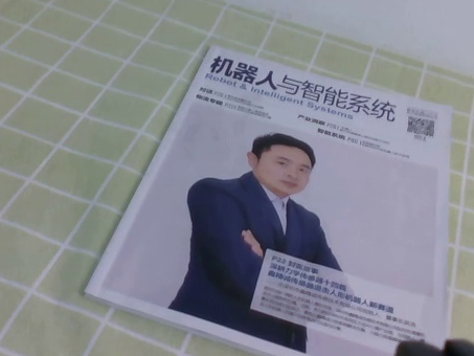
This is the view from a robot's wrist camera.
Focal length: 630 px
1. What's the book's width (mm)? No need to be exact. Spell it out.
Two hundred thirteen millimetres
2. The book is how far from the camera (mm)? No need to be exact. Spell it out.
Four hundred twenty-six millimetres
